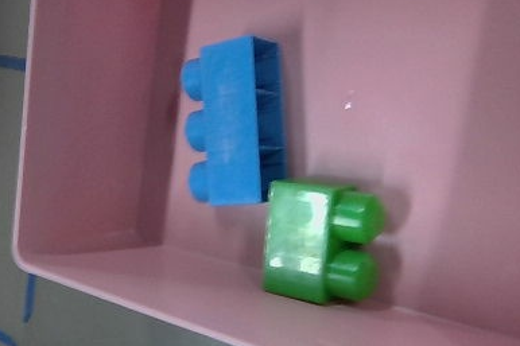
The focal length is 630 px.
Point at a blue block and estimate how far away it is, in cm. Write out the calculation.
Pixel: (236, 78)
Edge pixels: (228, 40), (239, 204)
Size in pixels = sqrt((239 - 228)^2 + (204 - 40)^2) = 164 px
Actual size ≈ 9.3 cm
Distance from the camera = focal length * actual size / size in pixels = 630 * 9.3 / 164 = 35.7 cm
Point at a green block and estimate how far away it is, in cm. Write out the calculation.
Pixel: (319, 222)
Edge pixels: (317, 302), (328, 186)
Size in pixels = sqrt((328 - 317)^2 + (302 - 186)^2) = 117 px
Actual size ≈ 6.2 cm
Distance from the camera = focal length * actual size / size in pixels = 630 * 6.2 / 117 = 33.4 cm
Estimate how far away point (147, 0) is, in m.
0.417
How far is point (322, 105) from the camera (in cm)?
35.7
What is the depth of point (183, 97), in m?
0.412
